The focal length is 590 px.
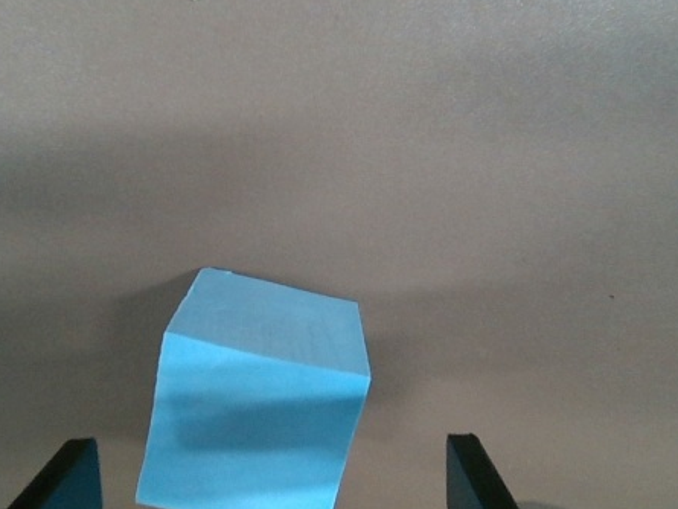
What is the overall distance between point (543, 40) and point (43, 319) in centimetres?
21.0

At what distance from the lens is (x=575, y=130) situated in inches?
8.32

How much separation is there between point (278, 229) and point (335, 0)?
82 mm

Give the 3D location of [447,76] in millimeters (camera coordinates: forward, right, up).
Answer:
(204, 37, 62)

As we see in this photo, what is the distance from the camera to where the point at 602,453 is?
0.252 m

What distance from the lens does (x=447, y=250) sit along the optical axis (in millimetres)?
223

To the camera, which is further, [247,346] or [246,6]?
[246,6]

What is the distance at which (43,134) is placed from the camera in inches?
7.94

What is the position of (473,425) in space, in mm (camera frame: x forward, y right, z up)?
(245, 54, -70)

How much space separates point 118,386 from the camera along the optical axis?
0.230 meters

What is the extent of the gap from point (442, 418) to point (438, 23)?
152 mm

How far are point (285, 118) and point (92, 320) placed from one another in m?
0.107

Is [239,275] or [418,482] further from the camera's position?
[418,482]

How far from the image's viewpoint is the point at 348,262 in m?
0.223

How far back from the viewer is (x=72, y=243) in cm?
21.4

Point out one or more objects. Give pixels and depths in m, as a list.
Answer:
- blue block (256, 401): 0.166 m

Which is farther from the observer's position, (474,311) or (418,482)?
(418,482)

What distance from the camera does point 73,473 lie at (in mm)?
132
